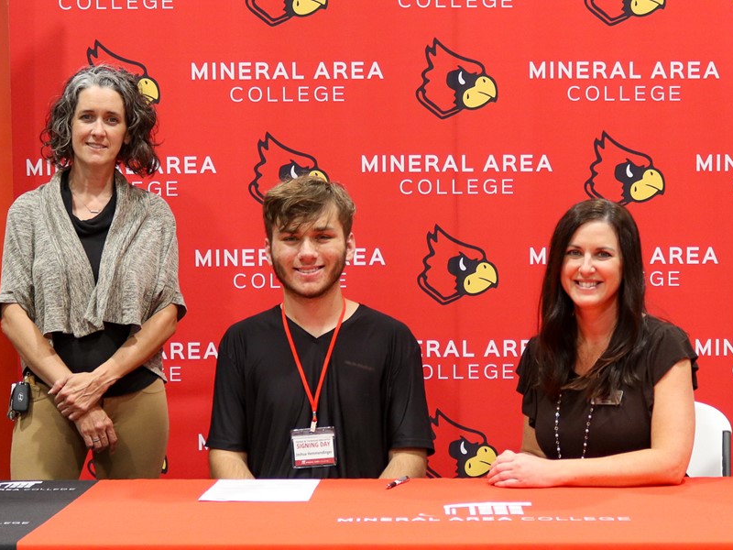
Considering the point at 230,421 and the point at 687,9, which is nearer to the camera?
the point at 230,421

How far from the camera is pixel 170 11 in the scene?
3.27 m

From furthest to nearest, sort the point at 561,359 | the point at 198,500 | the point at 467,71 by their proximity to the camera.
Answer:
the point at 467,71
the point at 561,359
the point at 198,500

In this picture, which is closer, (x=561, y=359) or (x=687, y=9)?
(x=561, y=359)

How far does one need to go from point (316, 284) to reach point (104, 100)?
0.97 m

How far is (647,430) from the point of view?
2.06 m

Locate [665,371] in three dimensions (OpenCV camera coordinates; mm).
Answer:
(708, 229, 2024)

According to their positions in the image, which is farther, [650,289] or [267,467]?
[650,289]

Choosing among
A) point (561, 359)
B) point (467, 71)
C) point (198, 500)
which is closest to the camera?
point (198, 500)

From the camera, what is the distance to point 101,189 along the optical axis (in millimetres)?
2681

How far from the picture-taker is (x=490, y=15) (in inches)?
129

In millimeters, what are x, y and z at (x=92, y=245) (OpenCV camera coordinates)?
(-836, -91, 2578)

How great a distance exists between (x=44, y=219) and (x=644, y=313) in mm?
1753

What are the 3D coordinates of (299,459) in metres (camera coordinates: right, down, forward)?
(-0.17, 0.47, 2.16)

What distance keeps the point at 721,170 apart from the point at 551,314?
1.50 meters

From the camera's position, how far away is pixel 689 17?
329 centimetres

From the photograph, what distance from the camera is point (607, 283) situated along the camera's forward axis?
2143mm

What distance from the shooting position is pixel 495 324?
3.34 m

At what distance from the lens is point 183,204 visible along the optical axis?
3305 millimetres

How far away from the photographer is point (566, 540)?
1.38 metres

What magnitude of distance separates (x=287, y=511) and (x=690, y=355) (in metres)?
1.06

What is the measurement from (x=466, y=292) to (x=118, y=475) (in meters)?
1.47

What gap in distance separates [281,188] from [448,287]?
1.24 m
